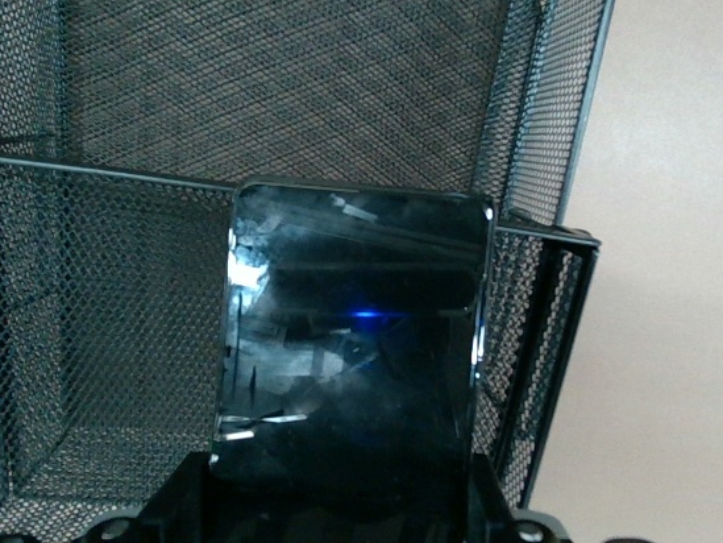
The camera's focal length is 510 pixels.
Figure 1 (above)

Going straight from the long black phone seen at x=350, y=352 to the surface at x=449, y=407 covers 3.1 cm.
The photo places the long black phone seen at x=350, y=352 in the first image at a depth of 13.8 cm.
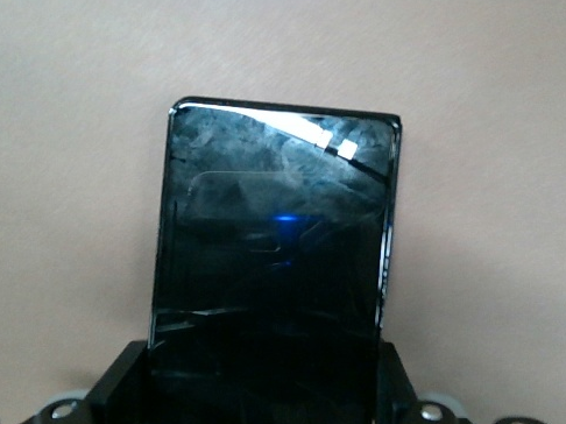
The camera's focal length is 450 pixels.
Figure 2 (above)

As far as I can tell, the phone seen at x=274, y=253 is 14.0 cm from the camera.
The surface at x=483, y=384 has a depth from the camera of 15.0 cm.
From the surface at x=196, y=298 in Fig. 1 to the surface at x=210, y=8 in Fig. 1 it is 16.0 cm.
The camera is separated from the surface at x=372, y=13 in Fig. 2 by 14.4 cm.
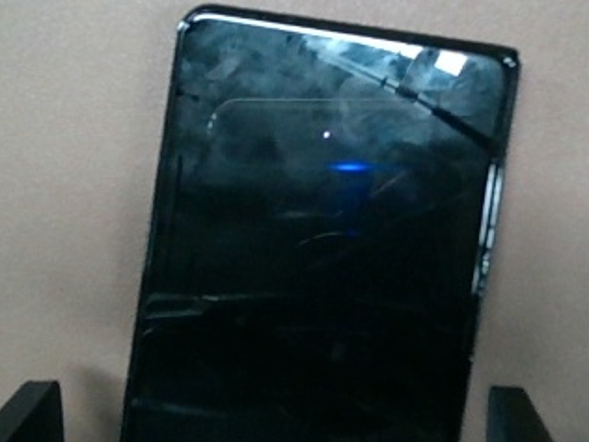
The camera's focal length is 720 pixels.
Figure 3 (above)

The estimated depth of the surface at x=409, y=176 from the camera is 14.7 cm.
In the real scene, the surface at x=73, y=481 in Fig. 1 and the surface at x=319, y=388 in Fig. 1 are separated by 24.1 cm, point to point.
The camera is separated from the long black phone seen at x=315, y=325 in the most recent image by 15.4 cm.
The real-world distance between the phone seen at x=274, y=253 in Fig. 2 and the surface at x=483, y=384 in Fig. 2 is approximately 8.4 cm.
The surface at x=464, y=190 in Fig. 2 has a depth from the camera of 14.7 cm.
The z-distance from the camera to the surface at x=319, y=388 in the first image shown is 13.9 cm.
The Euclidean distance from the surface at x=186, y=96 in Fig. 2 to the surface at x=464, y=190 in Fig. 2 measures 9.7 cm.
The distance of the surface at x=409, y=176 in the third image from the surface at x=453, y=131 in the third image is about 1.3 cm.
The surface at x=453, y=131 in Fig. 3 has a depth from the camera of 14.5 cm.
